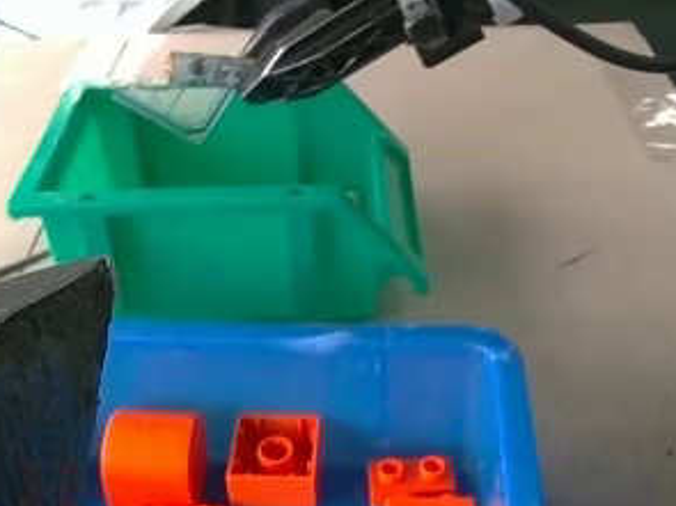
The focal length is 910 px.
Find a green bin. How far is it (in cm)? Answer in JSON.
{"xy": [278, 218], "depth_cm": 34.3}
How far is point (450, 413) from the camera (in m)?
0.31
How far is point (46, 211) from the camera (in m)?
0.34
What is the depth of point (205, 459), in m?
0.31
